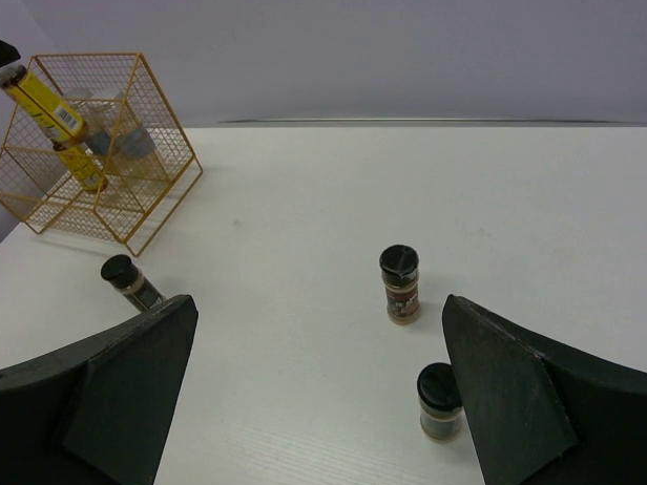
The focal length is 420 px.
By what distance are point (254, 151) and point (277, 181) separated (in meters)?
0.111

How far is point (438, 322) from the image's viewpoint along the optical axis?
1.603 ft

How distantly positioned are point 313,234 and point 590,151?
42.9 cm

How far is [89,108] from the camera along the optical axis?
0.645m

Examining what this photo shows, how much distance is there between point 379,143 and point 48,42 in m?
0.736

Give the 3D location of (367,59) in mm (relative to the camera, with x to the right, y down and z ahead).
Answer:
(75, -314, 710)

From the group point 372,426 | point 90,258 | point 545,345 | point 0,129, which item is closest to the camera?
point 545,345

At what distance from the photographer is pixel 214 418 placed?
1.530ft

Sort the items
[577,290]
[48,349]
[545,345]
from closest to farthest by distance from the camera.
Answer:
[545,345] < [577,290] < [48,349]

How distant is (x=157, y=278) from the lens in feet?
2.053

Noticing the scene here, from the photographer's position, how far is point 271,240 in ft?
2.060

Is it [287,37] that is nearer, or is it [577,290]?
[577,290]

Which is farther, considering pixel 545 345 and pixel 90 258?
pixel 90 258

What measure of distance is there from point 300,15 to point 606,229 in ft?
1.826

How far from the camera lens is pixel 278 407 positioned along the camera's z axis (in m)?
0.460

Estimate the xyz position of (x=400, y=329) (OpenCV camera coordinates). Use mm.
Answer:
(92, 103, 493)

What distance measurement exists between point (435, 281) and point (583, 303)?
0.538 feet

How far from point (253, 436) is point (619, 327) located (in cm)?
41.1

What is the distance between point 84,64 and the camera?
2.926 feet

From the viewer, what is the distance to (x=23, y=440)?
63 millimetres

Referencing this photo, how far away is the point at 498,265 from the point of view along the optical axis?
522 mm

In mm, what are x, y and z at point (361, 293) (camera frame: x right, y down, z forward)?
(49, 66, 535)

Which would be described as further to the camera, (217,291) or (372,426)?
(217,291)
